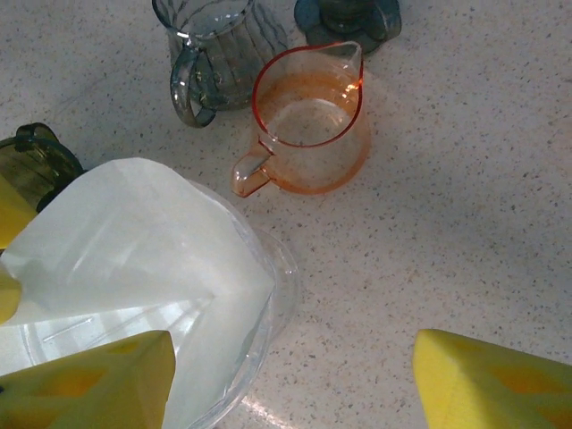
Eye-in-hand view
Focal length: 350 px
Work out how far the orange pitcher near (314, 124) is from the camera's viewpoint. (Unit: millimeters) 323
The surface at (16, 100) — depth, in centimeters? 35.7
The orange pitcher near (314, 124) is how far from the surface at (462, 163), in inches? 5.3
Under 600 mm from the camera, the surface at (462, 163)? Yes.
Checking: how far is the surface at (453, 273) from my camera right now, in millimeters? 290
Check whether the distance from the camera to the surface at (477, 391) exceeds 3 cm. Yes.
